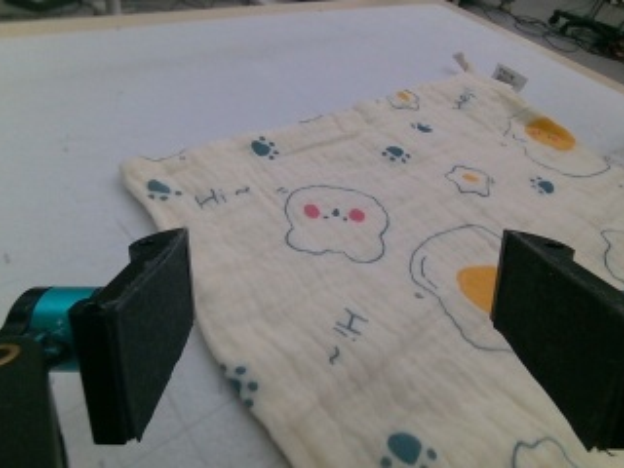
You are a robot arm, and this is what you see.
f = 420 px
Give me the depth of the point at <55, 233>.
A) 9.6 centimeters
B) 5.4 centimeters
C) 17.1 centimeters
C
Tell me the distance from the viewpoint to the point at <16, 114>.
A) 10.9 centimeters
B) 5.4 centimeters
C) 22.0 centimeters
C
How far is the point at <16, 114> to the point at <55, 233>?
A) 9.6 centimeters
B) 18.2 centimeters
A
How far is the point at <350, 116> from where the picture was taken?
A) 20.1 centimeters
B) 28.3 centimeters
B
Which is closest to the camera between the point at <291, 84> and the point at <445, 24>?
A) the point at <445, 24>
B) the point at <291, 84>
B
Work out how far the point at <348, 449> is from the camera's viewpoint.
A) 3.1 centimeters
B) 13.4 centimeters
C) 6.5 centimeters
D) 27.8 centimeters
B
